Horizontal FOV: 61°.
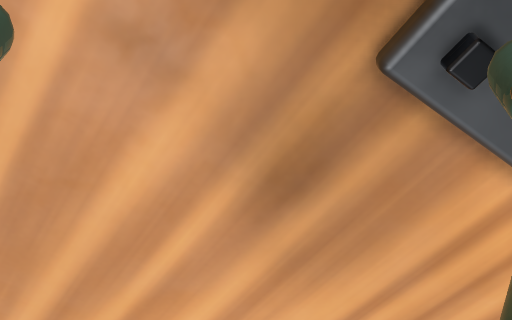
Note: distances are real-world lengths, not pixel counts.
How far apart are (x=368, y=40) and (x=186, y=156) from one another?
0.10m

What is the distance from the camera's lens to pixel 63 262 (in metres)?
0.26

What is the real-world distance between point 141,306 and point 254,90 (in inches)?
6.93

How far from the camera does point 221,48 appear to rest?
0.601 feet

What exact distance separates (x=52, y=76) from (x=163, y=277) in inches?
5.52

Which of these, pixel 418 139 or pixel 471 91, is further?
pixel 418 139

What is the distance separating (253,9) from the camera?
0.570ft

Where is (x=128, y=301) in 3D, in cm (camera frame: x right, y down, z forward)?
(-8.4, 9.3, 28.5)

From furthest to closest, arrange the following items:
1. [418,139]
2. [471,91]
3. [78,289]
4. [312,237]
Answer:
[78,289] → [312,237] → [418,139] → [471,91]

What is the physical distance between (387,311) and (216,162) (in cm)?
16.6

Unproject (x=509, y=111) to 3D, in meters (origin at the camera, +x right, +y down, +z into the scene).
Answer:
(0.063, -0.012, 0.107)

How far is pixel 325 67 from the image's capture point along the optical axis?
18.9 centimetres

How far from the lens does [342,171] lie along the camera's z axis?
0.22 m

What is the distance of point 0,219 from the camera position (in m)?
0.24

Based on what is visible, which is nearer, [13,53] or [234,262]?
[13,53]

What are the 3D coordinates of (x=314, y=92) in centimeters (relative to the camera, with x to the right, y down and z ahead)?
(2.6, -3.1, 19.6)

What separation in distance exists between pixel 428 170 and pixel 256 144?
0.295ft

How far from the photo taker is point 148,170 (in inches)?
8.71

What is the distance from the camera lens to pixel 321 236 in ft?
0.82

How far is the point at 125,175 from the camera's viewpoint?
22.3 cm

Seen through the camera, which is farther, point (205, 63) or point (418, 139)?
point (418, 139)

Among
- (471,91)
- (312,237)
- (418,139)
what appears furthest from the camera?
(312,237)

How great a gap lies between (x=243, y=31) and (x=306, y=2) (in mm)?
28
